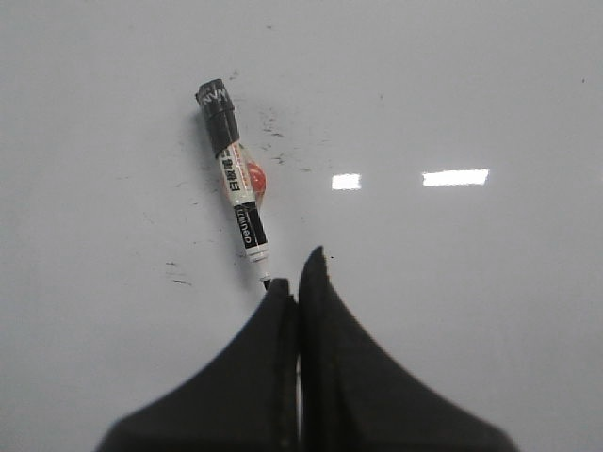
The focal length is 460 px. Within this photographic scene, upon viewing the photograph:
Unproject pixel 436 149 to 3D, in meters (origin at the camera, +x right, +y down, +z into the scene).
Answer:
(0.092, -0.040, 0.319)

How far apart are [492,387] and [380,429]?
294mm

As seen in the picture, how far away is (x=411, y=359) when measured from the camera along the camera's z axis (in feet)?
1.020

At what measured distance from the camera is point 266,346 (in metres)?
0.079

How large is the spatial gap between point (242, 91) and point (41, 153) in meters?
0.144

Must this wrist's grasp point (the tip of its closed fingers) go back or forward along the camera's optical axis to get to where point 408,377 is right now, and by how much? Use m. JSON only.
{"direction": "back", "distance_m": 0.046}

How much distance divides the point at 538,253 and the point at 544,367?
2.92 inches

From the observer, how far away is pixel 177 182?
321 mm

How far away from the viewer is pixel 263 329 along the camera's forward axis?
0.278 feet

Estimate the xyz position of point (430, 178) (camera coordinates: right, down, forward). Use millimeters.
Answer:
(88, -20, 318)

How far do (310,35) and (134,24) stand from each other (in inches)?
4.79

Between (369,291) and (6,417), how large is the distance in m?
0.258

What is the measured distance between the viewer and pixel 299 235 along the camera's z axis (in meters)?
0.319

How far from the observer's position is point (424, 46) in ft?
1.053

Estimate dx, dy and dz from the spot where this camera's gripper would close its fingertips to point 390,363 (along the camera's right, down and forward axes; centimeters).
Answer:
(1.5, -0.8, -4.1)

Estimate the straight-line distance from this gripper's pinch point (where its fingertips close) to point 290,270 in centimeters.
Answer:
20.1

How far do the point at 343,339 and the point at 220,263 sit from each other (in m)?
0.245

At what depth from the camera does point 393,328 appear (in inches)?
12.32

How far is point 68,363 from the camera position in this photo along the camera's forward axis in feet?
1.033

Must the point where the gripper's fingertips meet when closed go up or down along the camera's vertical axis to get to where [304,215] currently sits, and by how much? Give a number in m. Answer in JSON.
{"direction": "up", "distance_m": 0.028}

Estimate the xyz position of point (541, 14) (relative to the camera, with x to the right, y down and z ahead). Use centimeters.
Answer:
(16.4, -13.2, 32.1)

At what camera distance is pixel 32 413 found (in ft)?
1.028
